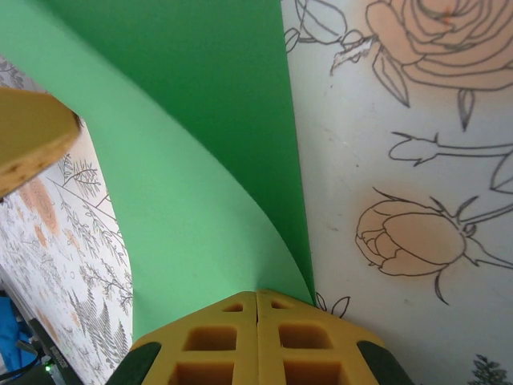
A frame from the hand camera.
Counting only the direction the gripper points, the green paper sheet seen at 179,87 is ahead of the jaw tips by 1.6 cm.
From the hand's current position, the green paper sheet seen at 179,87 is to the left.
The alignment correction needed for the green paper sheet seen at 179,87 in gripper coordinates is 2.1 cm left and 6.0 cm up.
